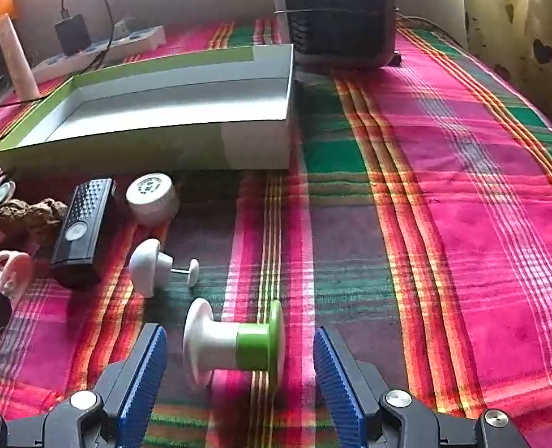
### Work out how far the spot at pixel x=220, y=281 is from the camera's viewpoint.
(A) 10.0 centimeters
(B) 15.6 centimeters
(B)

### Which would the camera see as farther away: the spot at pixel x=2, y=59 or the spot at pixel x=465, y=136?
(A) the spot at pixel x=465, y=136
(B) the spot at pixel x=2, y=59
(B)

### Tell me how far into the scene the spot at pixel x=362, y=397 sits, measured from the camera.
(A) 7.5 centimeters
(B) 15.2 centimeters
(A)

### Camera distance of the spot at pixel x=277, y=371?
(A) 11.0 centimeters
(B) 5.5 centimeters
(A)

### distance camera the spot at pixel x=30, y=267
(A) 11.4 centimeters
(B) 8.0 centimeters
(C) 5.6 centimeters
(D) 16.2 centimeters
(D)

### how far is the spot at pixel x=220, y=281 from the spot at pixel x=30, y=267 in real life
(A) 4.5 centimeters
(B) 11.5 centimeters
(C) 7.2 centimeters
(B)

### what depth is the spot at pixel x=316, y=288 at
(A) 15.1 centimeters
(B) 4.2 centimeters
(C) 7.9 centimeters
(A)

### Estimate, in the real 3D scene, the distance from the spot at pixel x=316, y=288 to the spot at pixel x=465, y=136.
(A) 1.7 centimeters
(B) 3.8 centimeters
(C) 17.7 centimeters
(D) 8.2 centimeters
(C)

